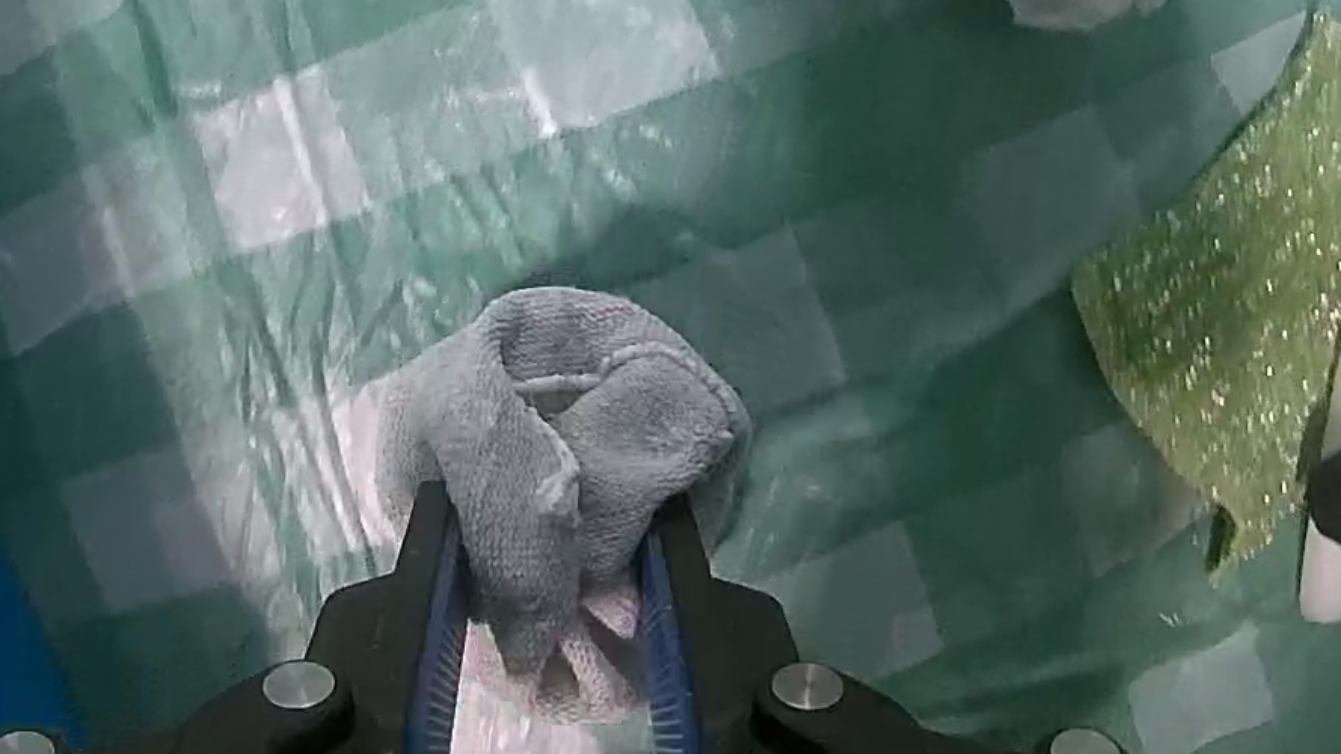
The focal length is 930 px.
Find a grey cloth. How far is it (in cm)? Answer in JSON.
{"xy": [561, 413], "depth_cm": 11.5}
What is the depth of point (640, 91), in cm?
16.6
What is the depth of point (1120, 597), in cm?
15.4
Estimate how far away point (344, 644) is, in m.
0.085
